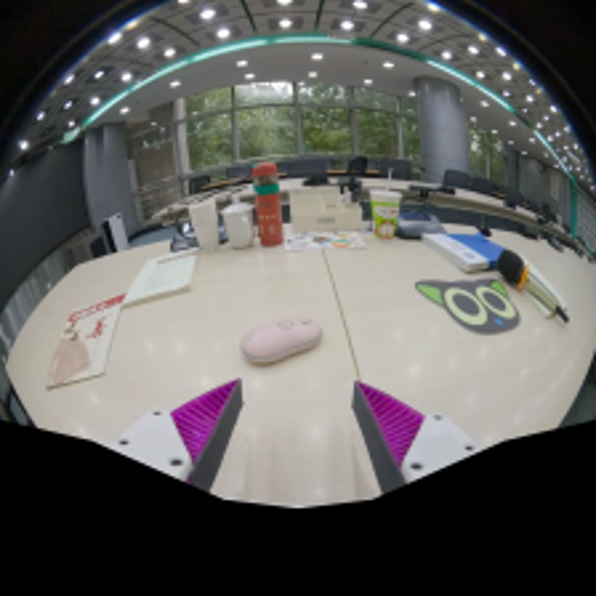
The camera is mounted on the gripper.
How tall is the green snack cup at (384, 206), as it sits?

I'd say 13.1 centimetres.

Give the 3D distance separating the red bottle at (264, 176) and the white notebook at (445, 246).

roughly 49.4 centimetres

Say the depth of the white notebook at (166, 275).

About 49.4 centimetres from the camera.

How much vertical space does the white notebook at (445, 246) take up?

It stands 2.7 centimetres high.

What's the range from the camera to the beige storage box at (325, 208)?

69.1 centimetres from the camera.

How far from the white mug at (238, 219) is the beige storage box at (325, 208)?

About 28.7 centimetres.

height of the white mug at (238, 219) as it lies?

It's 11.3 centimetres tall.

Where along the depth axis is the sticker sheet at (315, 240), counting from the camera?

The camera is 62.4 centimetres from the sticker sheet at (315, 240).

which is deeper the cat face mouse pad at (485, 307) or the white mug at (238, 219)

The white mug is more distant.

